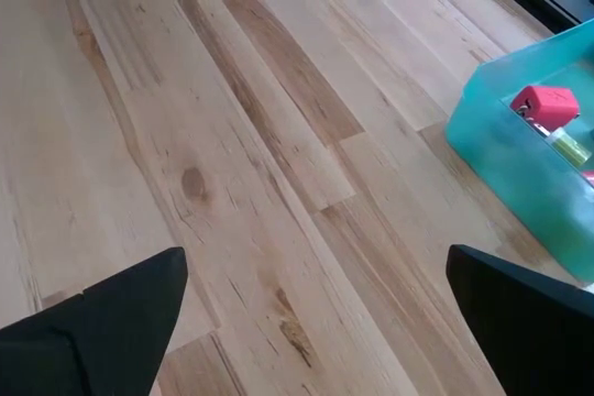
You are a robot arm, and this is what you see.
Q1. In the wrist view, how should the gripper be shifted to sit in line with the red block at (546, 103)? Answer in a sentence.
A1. The horizontal and vertical correction to target the red block at (546, 103) is 215 millimetres right and 24 millimetres up.

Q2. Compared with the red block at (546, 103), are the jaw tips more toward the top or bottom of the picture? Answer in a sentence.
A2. The jaw tips are nearer the bottom of the picture than the red block at (546, 103).

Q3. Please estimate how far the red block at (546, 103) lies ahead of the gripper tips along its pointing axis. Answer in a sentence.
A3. In the pointing direction, the distance still to close between the jaws and the red block at (546, 103) is 227 millimetres.

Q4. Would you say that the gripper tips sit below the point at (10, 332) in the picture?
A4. No.

